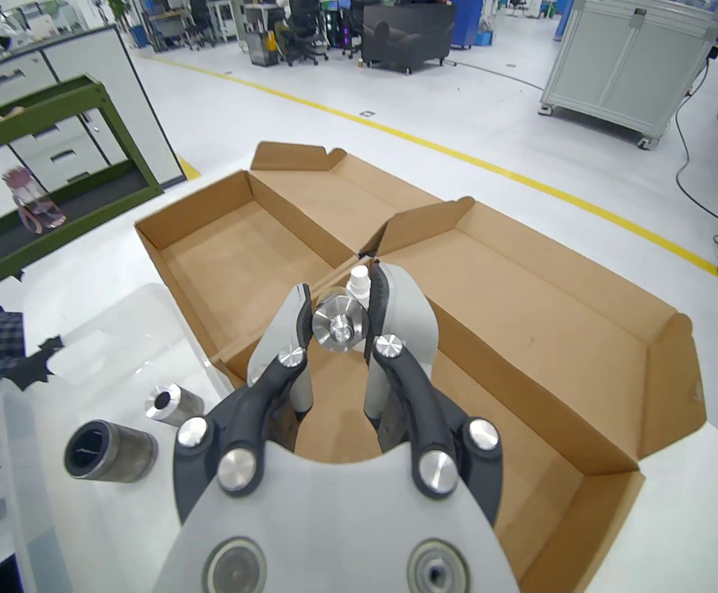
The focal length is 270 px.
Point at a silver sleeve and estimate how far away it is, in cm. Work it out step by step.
Pixel: (170, 401)
Edges: (166, 423), (184, 388)
Apparent span = sqrt((184 - 166)^2 + (423 - 388)^2) = 39 px
Physical span ≈ 3.8 cm
Distance = focal length * physical span / apparent span = 270 * 3.8 / 39 = 26.3 cm
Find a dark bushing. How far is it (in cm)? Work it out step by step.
Pixel: (111, 455)
Edges: (66, 447), (156, 456)
Apparent span = sqrt((156 - 66)^2 + (456 - 447)^2) = 90 px
Physical span ≈ 8.2 cm
Distance = focal length * physical span / apparent span = 270 * 8.2 / 90 = 24.6 cm
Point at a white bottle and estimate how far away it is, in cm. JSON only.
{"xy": [360, 279], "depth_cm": 23.5}
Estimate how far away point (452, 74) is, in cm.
296.3
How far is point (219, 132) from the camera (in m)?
2.239
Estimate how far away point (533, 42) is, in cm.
409.8
